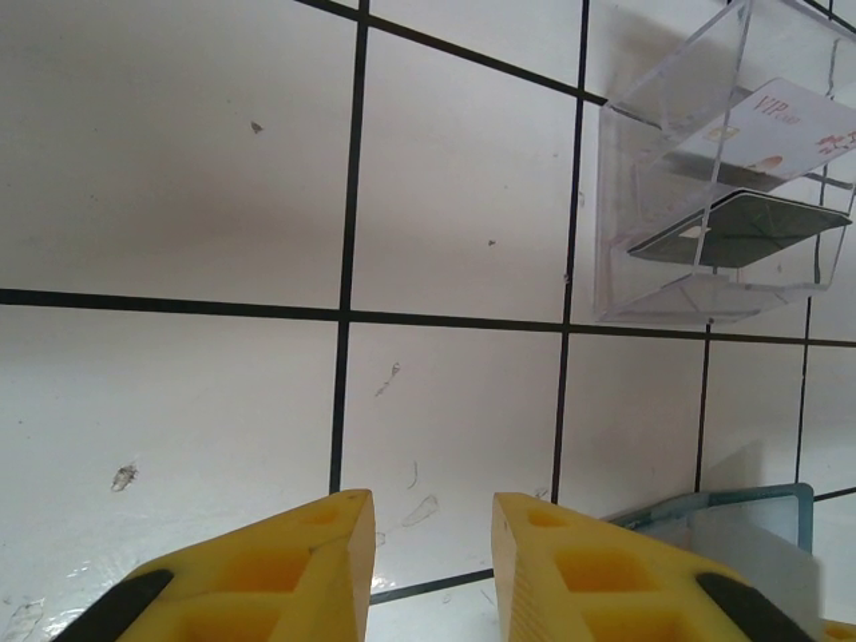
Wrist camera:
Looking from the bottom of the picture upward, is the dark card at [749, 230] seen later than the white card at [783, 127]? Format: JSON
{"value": "no"}
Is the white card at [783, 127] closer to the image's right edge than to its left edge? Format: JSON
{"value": "yes"}
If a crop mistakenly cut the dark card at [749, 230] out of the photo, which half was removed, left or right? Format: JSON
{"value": "right"}
